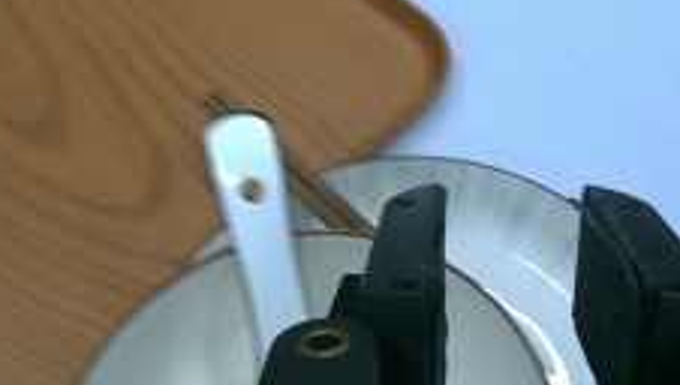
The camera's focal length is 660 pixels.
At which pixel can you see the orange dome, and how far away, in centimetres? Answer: There isn't an orange dome in this view.
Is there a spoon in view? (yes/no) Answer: Yes.
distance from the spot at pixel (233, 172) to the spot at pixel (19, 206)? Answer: That's roughly 12.8 cm.
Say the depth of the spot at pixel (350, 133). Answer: The spot at pixel (350, 133) sits about 27.5 cm away.
